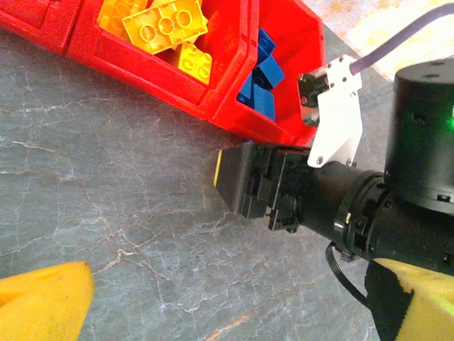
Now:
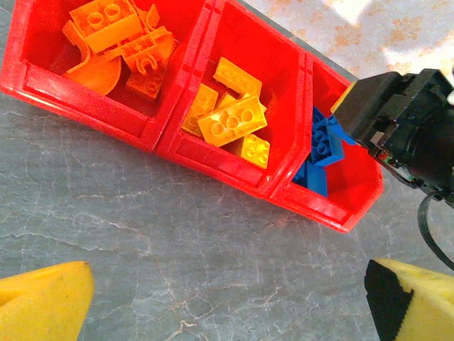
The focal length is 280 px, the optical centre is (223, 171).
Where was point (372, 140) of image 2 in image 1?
moved
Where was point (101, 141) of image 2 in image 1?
out of view
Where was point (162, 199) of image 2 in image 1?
[85, 116]
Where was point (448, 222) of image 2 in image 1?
[382, 152]
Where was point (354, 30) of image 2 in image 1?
out of view
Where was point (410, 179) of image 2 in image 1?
moved
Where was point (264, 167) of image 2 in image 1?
[206, 82]
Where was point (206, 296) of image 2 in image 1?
[147, 223]
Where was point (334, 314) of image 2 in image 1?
[282, 236]
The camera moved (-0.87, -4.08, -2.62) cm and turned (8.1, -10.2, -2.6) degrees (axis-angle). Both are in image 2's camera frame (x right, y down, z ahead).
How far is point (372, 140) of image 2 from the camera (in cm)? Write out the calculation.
Match in image 1: it moved, so can't triangulate
Estimated depth ≈ 21.8 cm
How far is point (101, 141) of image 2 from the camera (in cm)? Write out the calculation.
Match in image 1: out of view, so can't triangulate
Estimated depth ≈ 25.3 cm
